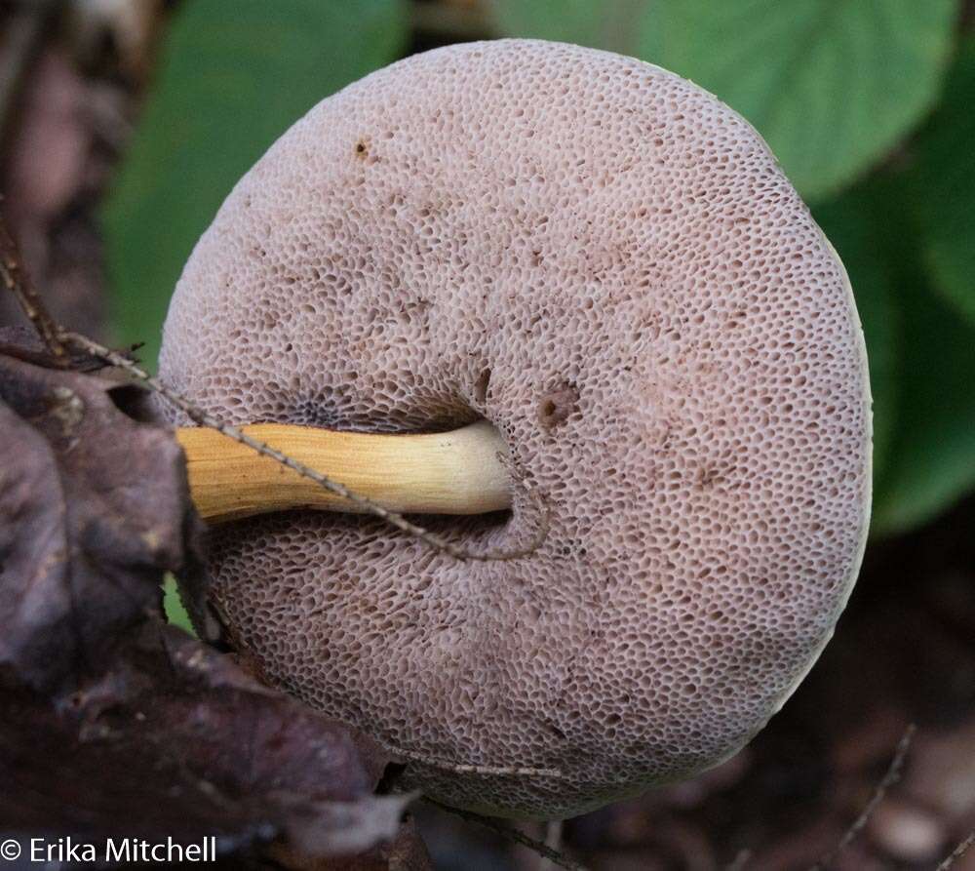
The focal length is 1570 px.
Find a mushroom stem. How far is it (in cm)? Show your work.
Position in the image: (352, 464)
Edges: (188, 470), (507, 470)
Size in the image = 507 - 188 = 319 px
Real size: about 3.8 cm
Depth = focal length * real size / size in the image = 1570 * 3.8 / 319 = 18.7 cm
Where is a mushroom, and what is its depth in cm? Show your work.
Position in the image: (588, 397)
Edges: (442, 52), (635, 789)
Size in the image = sqrt((635 - 442)^2 + (789 - 52)^2) = 762 px
Real size: about 8.5 cm
Depth = focal length * real size / size in the image = 1570 * 8.5 / 762 = 17.5 cm
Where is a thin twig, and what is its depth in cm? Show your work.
Position in the image: (275, 452)
Edges: (60, 335), (513, 557)
Size in the image = sqrt((513 - 60)^2 + (557 - 335)^2) = 504 px
Real size: about 5.6 cm
Depth = focal length * real size / size in the image = 1570 * 5.6 / 504 = 17.4 cm
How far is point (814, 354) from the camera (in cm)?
16.6
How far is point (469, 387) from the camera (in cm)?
18.3
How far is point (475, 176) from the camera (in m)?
0.18
